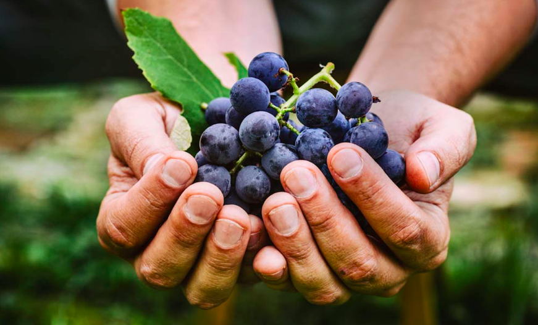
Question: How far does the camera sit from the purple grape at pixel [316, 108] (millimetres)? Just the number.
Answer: 317

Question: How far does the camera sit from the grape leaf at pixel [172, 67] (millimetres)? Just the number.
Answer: 377

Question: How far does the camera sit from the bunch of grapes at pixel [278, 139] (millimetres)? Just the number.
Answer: 333

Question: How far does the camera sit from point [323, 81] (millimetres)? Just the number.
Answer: 342

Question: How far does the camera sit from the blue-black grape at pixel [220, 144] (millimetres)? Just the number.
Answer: 316

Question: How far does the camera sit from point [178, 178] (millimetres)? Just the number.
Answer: 315

